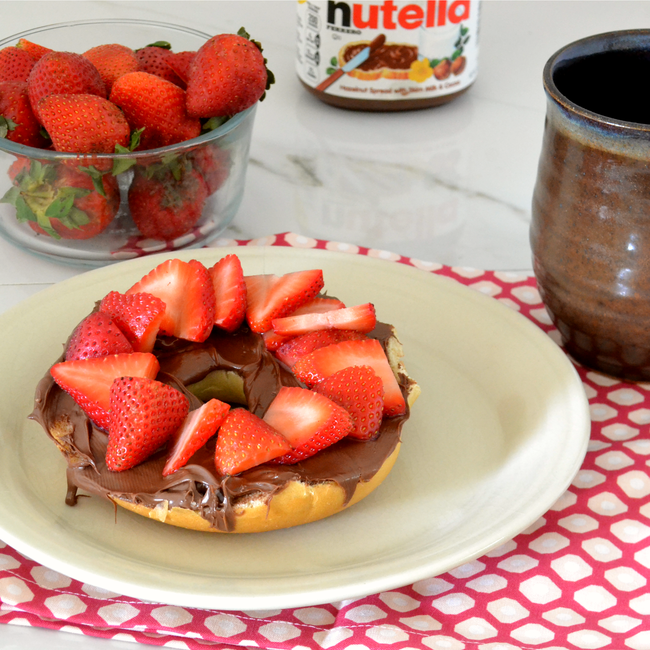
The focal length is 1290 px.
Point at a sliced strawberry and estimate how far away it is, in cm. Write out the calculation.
Location: (348, 358)
Edges: (305, 354), (398, 384)
Apparent size = √((398 - 305)² + (384 - 354)²) = 98 px
Actual size ≈ 2.9 cm
Depth = focal length × actual size / apparent size = 1290 × 2.9 / 98 = 38.2 cm
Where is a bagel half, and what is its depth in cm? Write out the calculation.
Location: (240, 505)
Edges: (69, 463), (388, 471)
Apparent size = √((388 - 69)² + (471 - 463)²) = 319 px
Actual size ≈ 8.9 cm
Depth = focal length × actual size / apparent size = 1290 × 8.9 / 319 = 36.0 cm
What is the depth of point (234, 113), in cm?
48.9
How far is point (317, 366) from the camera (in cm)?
38.3
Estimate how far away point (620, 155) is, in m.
0.38
